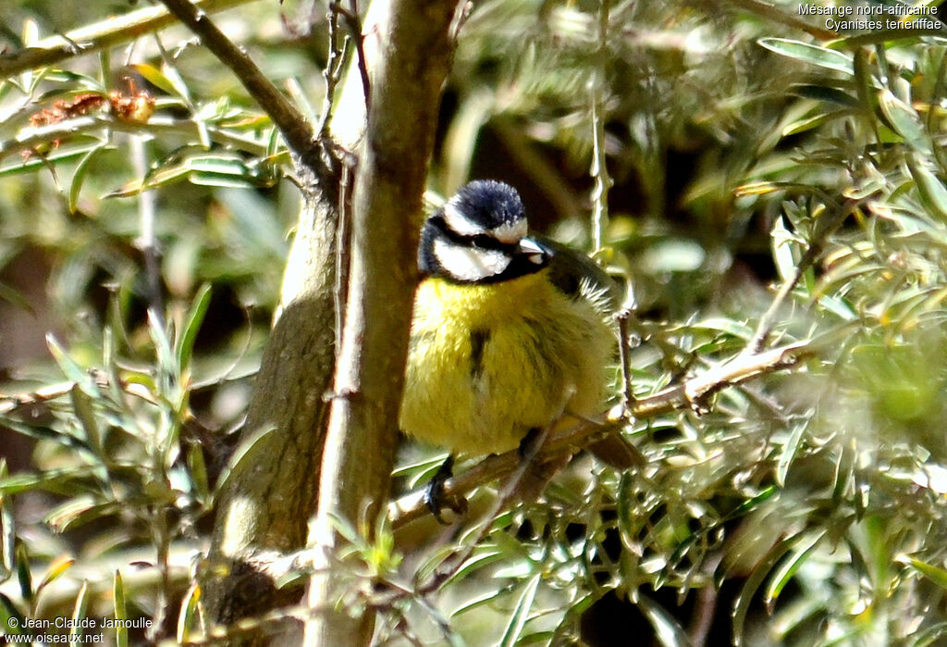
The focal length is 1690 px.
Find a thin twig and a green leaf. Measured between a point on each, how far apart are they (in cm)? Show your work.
Thin twig: at (616, 420), depth: about 45.8 cm
Green leaf: at (810, 53), depth: about 43.9 cm
Offset across the image: about 10.8 cm
Depth offset = 45.8 - 43.9 = 1.9 cm
Straight-line distance = sqrt(offset across the image^2 + depth offset^2) = sqrt(10.8^2 + 1.9^2) = 11.0 cm
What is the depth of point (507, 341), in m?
0.560
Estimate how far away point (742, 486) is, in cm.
52.3
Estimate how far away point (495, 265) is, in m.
0.583
